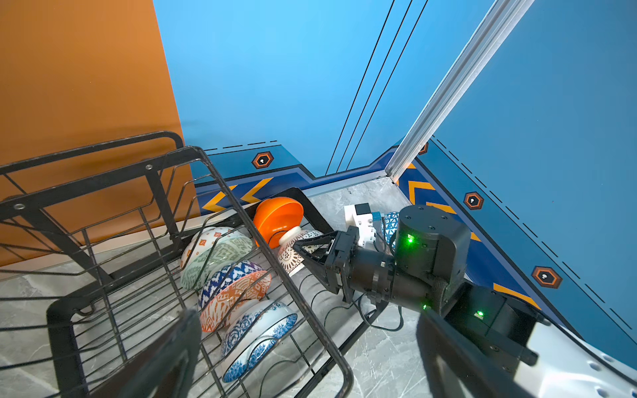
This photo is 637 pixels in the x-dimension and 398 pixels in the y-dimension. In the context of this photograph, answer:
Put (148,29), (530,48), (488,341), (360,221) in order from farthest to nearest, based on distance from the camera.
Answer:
(530,48)
(360,221)
(148,29)
(488,341)

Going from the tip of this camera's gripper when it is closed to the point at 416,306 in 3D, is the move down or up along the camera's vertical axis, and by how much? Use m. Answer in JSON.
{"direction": "down", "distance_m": 0.072}

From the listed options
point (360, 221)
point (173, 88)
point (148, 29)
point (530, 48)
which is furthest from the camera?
point (530, 48)

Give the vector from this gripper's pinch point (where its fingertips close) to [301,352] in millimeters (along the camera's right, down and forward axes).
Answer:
(-15, 184, 263)

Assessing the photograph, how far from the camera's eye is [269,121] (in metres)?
0.40

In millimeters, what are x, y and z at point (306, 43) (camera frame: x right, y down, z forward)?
(-6, -210, 329)

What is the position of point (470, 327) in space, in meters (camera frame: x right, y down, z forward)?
(0.153, 0.118, 0.213)

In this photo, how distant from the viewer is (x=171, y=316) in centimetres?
35.9

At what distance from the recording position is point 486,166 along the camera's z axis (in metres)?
0.53

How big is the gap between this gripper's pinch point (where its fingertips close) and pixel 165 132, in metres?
0.23

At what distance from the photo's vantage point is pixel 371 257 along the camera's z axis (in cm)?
29.3

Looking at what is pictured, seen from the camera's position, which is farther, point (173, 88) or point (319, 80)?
point (319, 80)

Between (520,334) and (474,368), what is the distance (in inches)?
8.23

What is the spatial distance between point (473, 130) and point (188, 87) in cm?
60.8

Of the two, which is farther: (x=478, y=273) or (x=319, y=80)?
(x=478, y=273)

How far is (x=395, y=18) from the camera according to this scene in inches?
14.40

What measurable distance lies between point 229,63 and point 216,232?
0.23 meters

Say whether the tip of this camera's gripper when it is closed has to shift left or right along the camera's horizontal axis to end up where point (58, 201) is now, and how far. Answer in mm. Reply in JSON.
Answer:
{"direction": "left", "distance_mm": 228}

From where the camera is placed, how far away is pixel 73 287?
0.35 meters

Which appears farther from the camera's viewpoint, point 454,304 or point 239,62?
point 239,62

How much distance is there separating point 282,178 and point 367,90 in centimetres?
25.9

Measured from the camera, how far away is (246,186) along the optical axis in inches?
19.76

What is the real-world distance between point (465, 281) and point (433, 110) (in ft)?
1.53

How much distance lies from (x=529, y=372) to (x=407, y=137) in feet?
1.90

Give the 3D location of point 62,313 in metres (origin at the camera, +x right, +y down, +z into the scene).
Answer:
(-0.336, 0.149, 0.301)

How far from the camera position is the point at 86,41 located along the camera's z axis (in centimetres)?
22.5

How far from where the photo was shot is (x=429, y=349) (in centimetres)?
8.9
